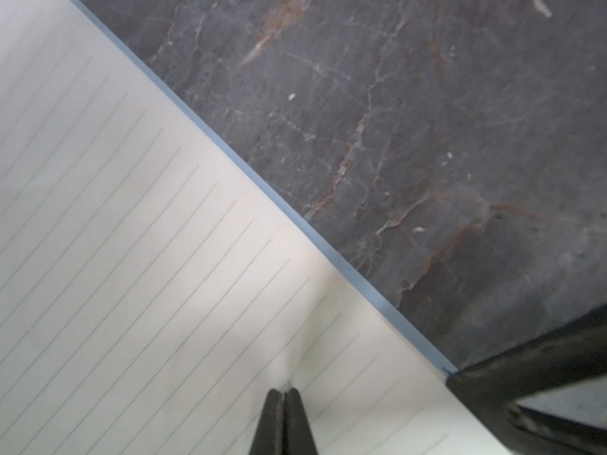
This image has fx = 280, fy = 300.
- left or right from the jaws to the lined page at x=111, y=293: left
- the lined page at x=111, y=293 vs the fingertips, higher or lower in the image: higher
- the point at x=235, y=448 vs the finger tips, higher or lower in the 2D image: lower
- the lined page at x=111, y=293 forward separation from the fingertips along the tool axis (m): 0.020
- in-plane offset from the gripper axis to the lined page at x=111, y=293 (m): left: 0.063, then up: 0.026
